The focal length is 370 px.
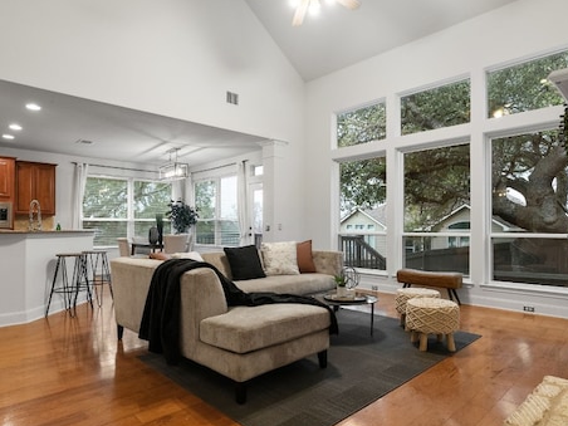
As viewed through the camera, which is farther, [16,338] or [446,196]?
[446,196]

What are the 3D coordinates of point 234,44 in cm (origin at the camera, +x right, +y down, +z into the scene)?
(-78, -265, 596)

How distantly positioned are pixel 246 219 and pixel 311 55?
11.5ft

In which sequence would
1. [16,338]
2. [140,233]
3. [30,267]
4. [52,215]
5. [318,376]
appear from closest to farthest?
[318,376] → [16,338] → [30,267] → [52,215] → [140,233]

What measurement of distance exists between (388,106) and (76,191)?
6.40 metres

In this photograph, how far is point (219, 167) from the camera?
8.89 meters

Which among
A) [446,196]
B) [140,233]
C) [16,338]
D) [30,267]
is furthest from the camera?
[140,233]

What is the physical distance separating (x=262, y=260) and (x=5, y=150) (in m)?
5.63

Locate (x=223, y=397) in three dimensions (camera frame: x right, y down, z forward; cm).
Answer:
(-38, 115, 229)

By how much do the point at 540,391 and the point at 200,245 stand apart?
26.2ft

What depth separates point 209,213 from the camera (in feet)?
30.4

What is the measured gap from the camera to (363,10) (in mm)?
5440

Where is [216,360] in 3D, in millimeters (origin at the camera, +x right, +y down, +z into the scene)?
(-428, 936, 2340)

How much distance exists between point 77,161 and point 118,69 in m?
3.97

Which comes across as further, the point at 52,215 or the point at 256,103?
the point at 52,215

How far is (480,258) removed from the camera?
192 inches

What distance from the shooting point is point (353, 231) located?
255 inches

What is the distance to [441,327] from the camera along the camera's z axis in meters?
3.09

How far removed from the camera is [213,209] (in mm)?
9191

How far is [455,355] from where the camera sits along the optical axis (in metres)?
3.06

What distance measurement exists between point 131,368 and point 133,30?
4.11 m

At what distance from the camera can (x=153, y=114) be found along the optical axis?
5031mm

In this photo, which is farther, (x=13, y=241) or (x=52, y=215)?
(x=52, y=215)
